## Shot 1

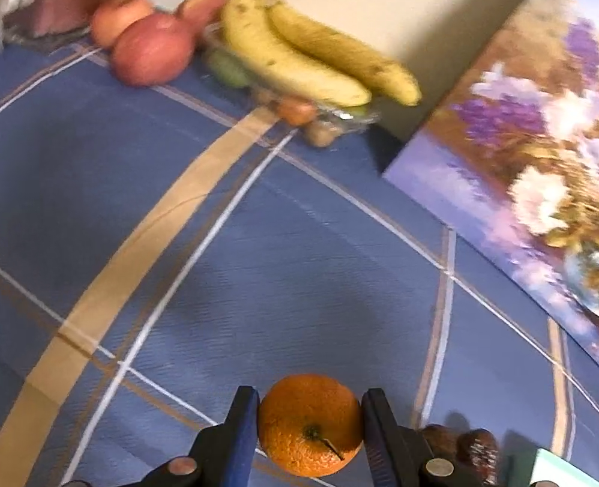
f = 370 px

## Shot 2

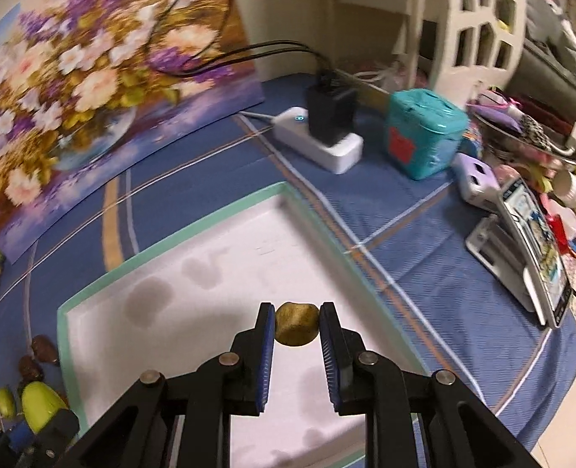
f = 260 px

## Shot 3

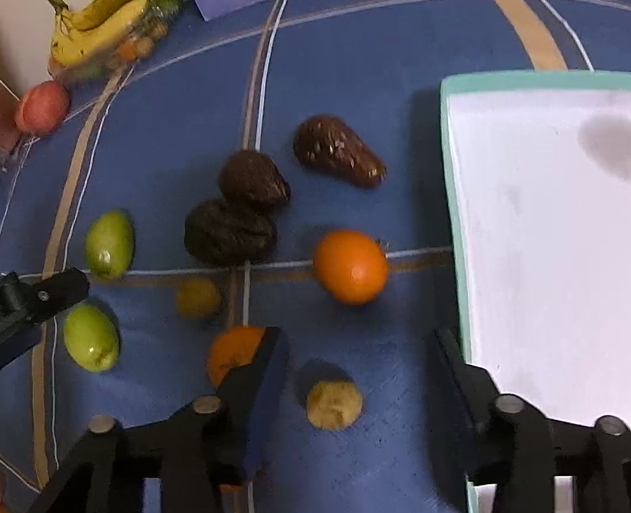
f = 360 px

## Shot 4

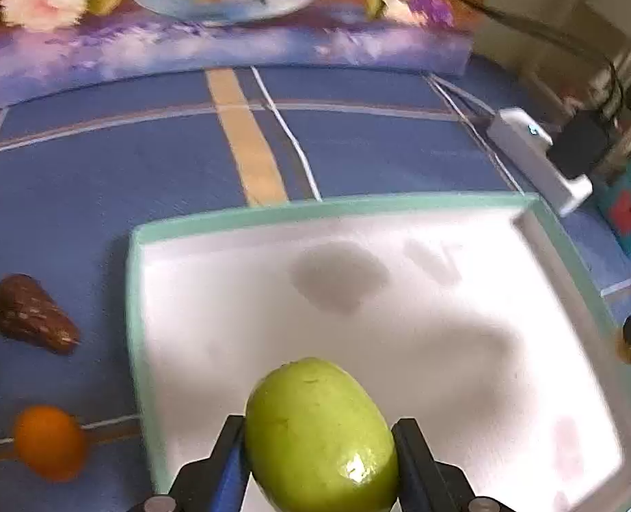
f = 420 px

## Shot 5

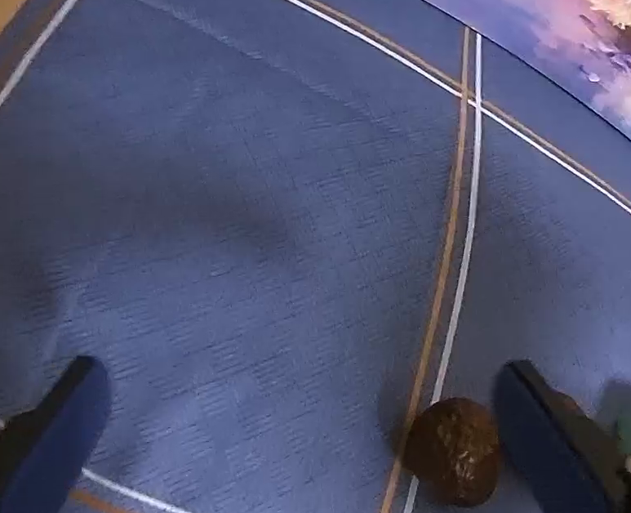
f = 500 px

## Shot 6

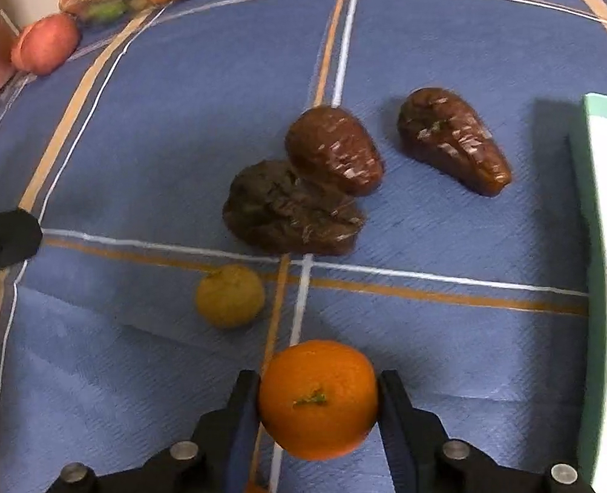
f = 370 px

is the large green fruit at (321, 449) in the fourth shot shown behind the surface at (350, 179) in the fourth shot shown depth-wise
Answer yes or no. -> No.
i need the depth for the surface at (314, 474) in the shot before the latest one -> Looks like 162 mm.
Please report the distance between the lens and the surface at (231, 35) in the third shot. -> 302 mm, roughly.
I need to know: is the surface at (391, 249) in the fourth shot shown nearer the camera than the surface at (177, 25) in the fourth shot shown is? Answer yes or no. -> Yes.
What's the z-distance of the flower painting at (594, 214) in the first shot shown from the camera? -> About 321 mm.
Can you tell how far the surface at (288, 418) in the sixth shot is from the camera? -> About 100 mm.
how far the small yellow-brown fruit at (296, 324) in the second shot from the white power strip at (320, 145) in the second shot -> Close to 220 mm.
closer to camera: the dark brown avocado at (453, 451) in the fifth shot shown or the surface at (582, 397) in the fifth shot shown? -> the dark brown avocado at (453, 451) in the fifth shot shown
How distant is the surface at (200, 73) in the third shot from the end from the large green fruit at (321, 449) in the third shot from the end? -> ~358 mm
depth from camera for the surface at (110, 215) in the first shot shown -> About 227 mm.
